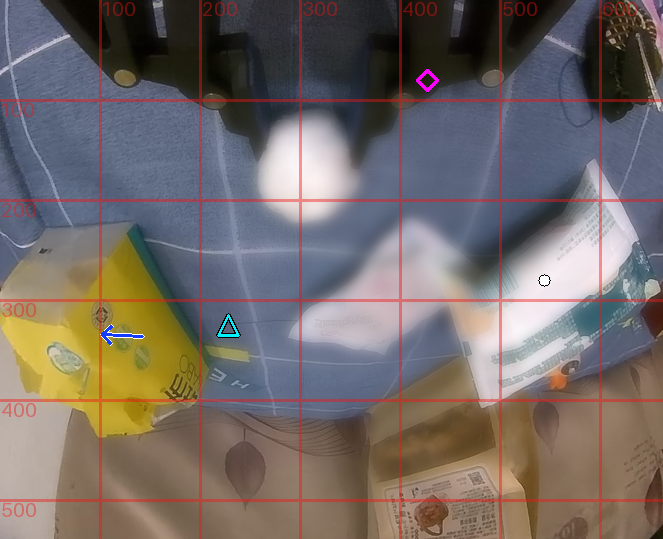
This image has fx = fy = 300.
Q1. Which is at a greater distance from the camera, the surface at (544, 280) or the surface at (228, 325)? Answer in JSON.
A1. {"answer": "surface at (228, 325)"}

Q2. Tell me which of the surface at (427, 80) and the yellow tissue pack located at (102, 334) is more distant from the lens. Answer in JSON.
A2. {"answer": "yellow tissue pack located at (102, 334)"}

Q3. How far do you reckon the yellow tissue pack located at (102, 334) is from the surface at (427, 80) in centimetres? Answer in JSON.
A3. {"answer_cm": 17.2}

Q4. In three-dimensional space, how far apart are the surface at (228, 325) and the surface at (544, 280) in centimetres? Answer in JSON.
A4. {"answer_cm": 20.5}

